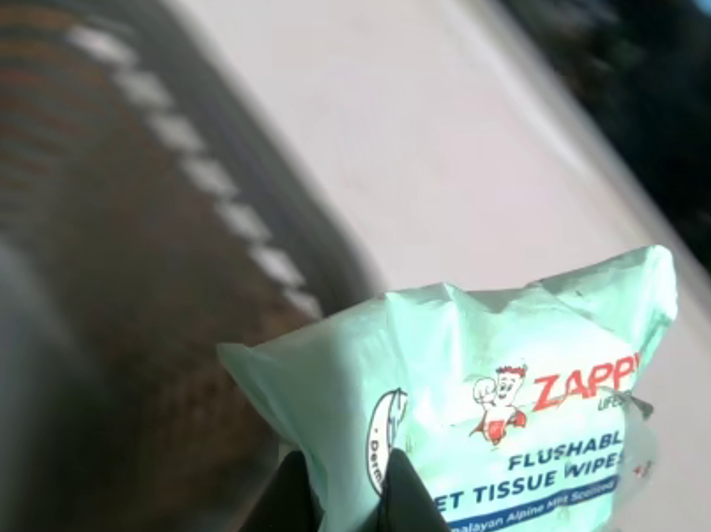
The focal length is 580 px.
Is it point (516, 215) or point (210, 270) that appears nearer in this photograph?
point (210, 270)

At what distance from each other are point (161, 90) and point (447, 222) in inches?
12.76

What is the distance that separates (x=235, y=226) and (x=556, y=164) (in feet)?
1.050

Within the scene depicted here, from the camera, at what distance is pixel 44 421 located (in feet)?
1.333

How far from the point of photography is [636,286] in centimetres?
12.2

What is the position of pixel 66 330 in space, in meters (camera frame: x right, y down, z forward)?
(-0.233, 0.052, 0.450)

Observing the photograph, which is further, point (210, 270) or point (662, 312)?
point (210, 270)

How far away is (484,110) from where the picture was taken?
1.741 ft

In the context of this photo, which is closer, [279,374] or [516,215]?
[279,374]

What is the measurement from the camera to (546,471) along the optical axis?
110mm

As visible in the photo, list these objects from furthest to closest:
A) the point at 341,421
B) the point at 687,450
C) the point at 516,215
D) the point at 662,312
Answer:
the point at 687,450 → the point at 516,215 → the point at 662,312 → the point at 341,421

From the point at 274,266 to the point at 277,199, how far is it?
0.042 metres

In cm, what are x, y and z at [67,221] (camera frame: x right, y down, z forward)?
(-21.5, -3.4, 42.0)

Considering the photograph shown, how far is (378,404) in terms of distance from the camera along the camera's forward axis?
8.6cm

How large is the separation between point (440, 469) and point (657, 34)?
2032 millimetres

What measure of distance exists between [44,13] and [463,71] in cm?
34.4

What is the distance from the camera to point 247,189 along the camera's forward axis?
35.3 centimetres

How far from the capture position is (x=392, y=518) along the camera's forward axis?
2.72 inches

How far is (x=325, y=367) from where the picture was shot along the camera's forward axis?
86mm

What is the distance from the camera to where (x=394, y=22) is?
1.734ft

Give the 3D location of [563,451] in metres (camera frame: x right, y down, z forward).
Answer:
(0.040, 0.036, 0.111)

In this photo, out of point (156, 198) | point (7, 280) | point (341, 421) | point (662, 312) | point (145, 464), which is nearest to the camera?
point (341, 421)

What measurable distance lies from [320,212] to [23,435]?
10.47 inches
